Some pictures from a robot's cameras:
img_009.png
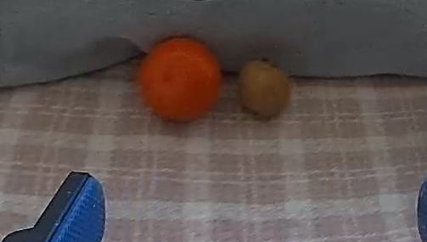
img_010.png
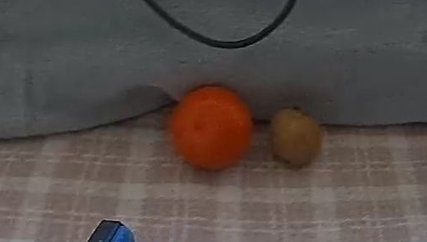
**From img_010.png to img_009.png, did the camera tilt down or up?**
down

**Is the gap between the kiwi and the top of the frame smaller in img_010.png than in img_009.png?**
no

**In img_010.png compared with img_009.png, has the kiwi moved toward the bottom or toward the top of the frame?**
toward the bottom

